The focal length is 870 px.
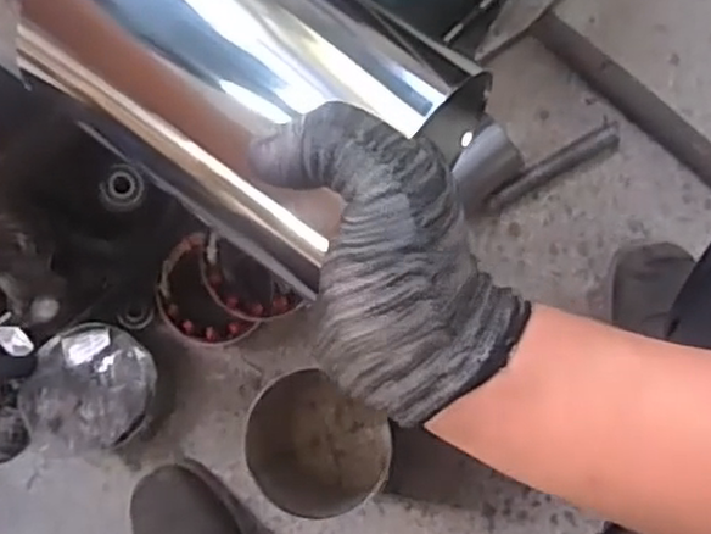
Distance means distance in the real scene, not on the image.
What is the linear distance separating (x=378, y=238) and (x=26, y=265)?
595 millimetres

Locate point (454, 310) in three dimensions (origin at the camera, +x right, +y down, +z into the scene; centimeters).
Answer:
(3.4, 1.5, 29.9)

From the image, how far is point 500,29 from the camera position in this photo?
845 mm

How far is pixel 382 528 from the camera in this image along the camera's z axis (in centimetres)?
84.5

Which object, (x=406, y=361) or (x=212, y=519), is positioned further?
(x=212, y=519)

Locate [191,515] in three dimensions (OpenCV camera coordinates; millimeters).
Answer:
(-153, 232, 824)

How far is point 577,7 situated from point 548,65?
6.4cm

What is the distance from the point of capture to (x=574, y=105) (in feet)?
2.797

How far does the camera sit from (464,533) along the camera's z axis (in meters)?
0.835

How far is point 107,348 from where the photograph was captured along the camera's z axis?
33.92 inches

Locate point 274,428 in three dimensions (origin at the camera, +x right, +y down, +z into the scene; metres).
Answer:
(-0.080, 0.160, 0.869)

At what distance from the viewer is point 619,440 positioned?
29.9 cm

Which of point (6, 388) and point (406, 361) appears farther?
point (6, 388)

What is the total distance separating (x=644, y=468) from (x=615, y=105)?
0.606 m

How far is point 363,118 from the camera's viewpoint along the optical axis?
28.7 cm

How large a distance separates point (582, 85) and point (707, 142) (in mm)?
131

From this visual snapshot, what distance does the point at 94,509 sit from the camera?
0.896 m

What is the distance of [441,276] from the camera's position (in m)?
0.290

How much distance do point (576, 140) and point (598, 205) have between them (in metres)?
0.067

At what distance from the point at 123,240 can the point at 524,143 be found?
40.3 cm

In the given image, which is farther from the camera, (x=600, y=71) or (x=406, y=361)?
(x=600, y=71)
